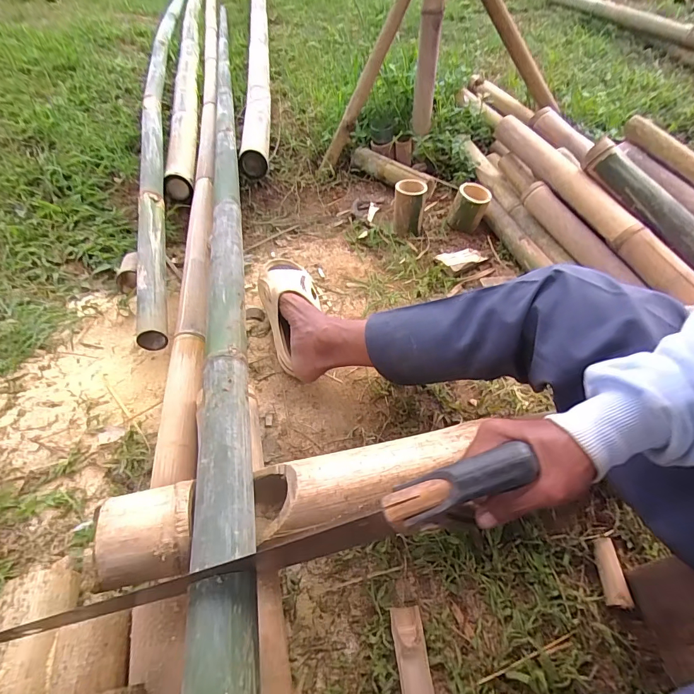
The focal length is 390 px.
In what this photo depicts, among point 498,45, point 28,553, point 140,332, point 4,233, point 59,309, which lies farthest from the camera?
point 498,45

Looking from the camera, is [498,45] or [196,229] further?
[498,45]

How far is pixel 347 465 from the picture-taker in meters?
0.45

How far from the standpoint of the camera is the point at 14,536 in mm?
534

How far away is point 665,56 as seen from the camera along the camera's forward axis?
1353 mm

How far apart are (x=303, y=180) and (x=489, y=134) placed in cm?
57.4

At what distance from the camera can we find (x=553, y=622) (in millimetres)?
495

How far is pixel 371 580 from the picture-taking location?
1.685 ft

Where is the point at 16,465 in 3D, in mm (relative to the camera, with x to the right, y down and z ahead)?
(-501, 180, 593)

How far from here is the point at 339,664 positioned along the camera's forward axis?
1.510 ft

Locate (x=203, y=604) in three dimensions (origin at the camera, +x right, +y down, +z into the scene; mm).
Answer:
(-121, 218, 331)

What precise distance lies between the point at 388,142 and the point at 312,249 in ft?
1.51

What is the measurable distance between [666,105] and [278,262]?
1.30 m

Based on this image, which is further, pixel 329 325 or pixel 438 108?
pixel 438 108

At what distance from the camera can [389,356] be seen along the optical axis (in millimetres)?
600

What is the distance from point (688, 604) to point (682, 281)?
573mm

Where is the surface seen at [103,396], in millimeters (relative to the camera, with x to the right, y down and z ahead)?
(-421, 85, 676)

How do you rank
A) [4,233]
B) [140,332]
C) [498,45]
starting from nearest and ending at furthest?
[140,332] → [4,233] → [498,45]

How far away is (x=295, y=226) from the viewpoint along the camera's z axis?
1053 millimetres

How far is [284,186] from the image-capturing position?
1187 millimetres

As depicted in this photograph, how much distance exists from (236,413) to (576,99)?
4.386ft

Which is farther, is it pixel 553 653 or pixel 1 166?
pixel 1 166

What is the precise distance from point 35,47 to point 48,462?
1851 millimetres
